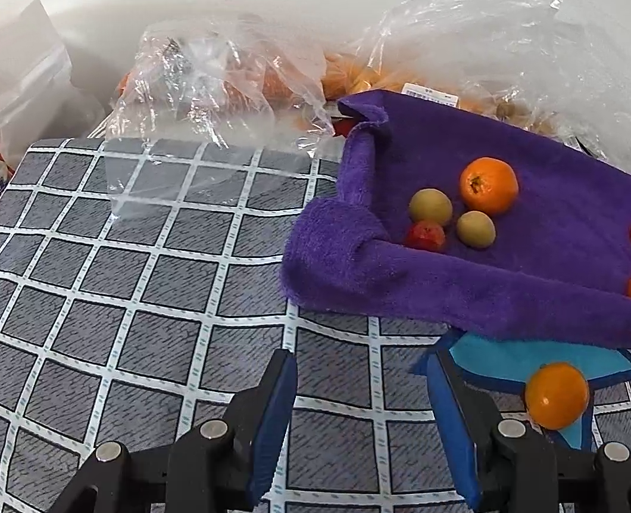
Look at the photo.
Prompt: Give me the depth of pixel (437, 102). (Unit: centimetres) Digits only.
Response: 30.2

Prompt: What is the depth value of pixel (531, 392), in centimetres? Digits only.
Response: 14.4

Prompt: Range to pixel (241, 426), in centimetres? Digits only.
Response: 7.8

Prompt: How much distance separates the camera from pixel (531, 111), in centimetres? Digits only.
Response: 32.8

Prompt: pixel (500, 55) vs pixel (340, 258), which is further away
Response: pixel (500, 55)

